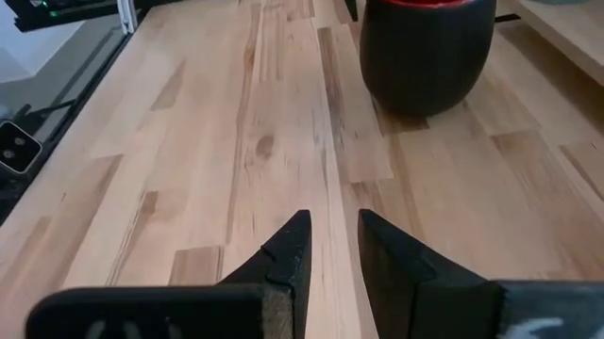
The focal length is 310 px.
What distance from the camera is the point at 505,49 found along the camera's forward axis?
1.107 feet

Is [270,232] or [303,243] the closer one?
[303,243]

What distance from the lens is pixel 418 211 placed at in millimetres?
227

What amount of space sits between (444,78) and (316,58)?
0.620 feet

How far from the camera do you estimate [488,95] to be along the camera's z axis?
295 millimetres

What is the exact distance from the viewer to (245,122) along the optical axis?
0.325m

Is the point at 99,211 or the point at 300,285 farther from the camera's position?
the point at 99,211

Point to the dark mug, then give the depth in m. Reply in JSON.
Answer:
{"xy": [427, 52], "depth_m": 0.223}

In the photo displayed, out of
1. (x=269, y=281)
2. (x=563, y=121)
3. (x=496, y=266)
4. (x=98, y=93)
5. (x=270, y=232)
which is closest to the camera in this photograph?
(x=269, y=281)

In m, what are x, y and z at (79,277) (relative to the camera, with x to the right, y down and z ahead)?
(-0.176, 0.083, 0.236)

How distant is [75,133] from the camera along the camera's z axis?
0.363 m

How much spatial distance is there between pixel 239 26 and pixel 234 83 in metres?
0.159

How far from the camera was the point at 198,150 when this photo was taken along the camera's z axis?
309 mm

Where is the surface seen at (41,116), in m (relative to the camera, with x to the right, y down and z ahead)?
(-0.309, -0.064, 0.353)

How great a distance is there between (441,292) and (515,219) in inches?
7.83

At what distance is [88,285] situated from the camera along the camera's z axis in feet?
0.754

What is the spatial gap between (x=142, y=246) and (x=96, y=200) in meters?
0.085

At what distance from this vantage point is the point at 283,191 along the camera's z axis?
25.9cm
